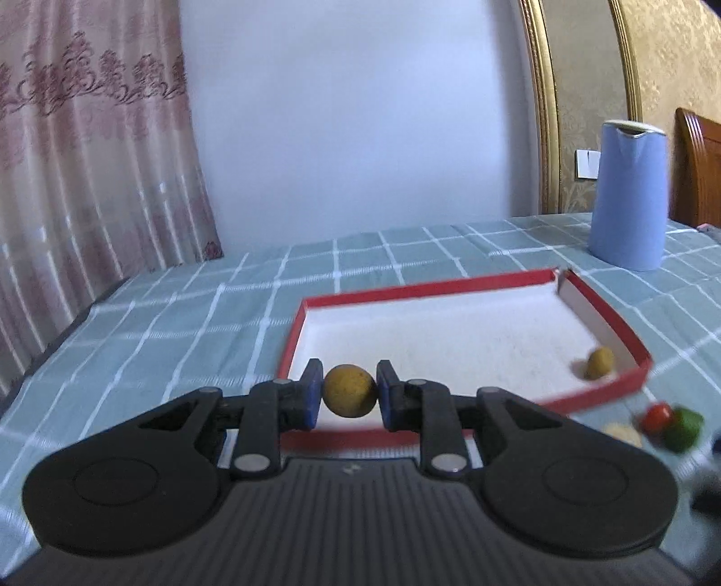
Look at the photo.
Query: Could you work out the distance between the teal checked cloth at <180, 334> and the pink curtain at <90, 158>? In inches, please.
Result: 28.4
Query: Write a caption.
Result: A gripper holds a small round object in front of a red-rimmed tray on a checked tablecloth.
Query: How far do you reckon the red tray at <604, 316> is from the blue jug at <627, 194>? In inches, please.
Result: 9.8
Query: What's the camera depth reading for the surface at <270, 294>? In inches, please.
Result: 18.3
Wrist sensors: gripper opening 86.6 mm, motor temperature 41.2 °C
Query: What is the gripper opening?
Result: 86.6 mm
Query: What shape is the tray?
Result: The tray is rectangular with low sides.
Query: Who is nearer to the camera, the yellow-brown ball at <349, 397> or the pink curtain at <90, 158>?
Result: yellow-brown ball
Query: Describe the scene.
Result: A black gripper holds a round yellow-brown object over a table covered with a checked cloth. A shallow tray with a red rim sits on the table, with small items in and beside it. A blue jug stands on the right, and a patterned curtain hangs on the left.
